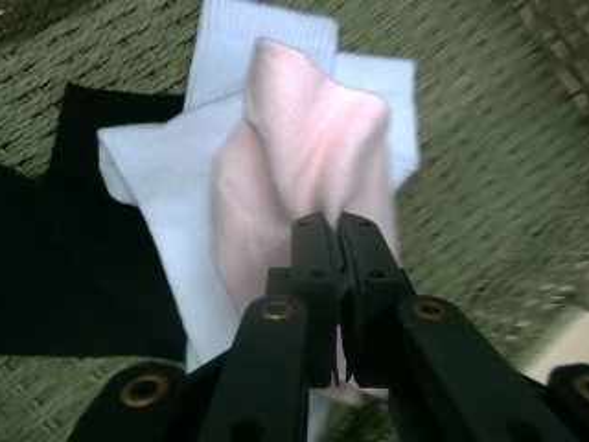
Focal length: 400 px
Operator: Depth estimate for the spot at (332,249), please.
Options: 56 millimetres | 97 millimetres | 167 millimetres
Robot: 97 millimetres
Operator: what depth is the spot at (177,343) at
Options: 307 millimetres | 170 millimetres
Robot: 170 millimetres
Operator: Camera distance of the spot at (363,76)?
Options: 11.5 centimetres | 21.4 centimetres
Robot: 21.4 centimetres
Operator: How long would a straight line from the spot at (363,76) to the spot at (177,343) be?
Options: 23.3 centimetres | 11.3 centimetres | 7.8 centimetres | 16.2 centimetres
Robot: 16.2 centimetres
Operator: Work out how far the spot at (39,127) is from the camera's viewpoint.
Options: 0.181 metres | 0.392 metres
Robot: 0.181 metres
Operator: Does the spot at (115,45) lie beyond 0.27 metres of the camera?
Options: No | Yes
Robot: No
